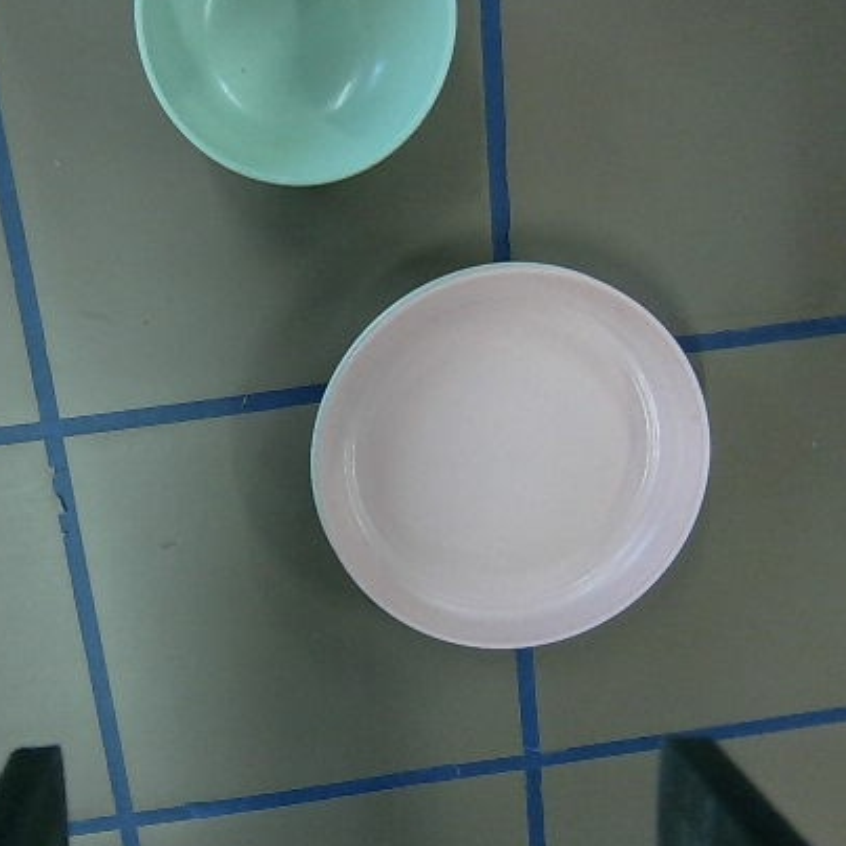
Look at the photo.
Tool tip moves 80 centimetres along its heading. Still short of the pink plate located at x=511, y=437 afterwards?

no

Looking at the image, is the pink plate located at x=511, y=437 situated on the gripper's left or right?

right

